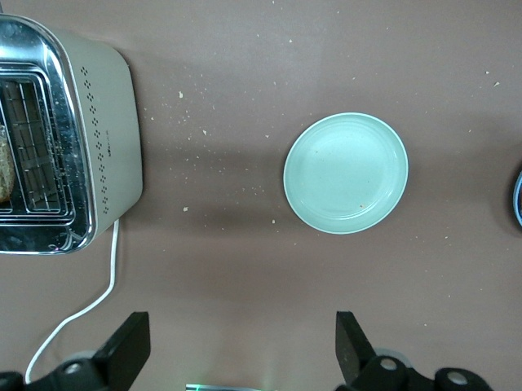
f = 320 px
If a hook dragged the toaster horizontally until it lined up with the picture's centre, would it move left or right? right
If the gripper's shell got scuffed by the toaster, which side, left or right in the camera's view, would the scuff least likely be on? right
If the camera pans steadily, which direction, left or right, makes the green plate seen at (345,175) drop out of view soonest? left
